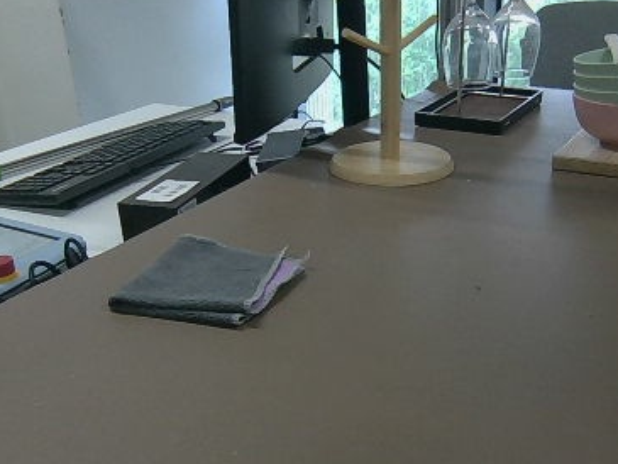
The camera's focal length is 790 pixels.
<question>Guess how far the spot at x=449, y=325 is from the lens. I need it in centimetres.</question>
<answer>It's 57.0 centimetres away.</answer>
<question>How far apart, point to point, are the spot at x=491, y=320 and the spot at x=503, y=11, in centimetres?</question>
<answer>roughly 75.5 centimetres</answer>
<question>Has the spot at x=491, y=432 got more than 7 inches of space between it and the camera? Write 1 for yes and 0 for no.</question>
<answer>1</answer>
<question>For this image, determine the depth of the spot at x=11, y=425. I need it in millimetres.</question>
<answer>488 millimetres, roughly.</answer>
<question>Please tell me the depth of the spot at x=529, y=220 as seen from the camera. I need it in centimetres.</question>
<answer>75.4 centimetres or so.</answer>
